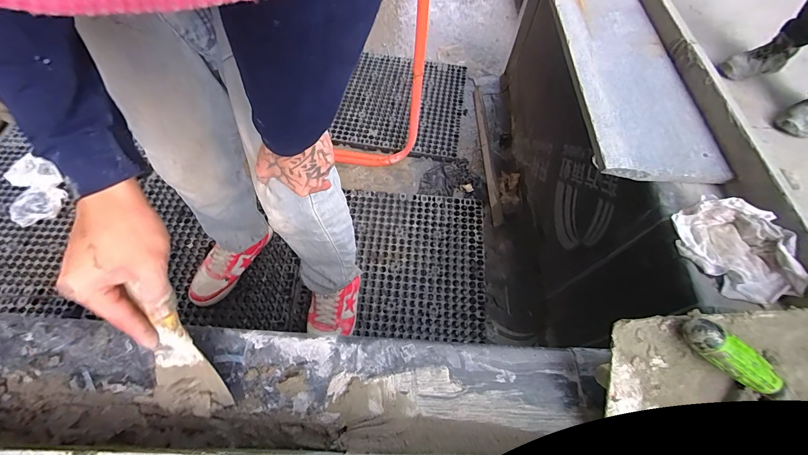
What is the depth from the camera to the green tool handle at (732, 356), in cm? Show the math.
Opposite edges: (683, 322), (783, 390)
Physical span parallel to the image plane ≈ 11.1 cm
Apparent span = √((783 - 683)² + (390 - 322)²) = 121 px
Focal length ≈ 340 px
Depth = focal length · physical span / apparent span = 340 · 11.1 / 121 = 31.2 cm
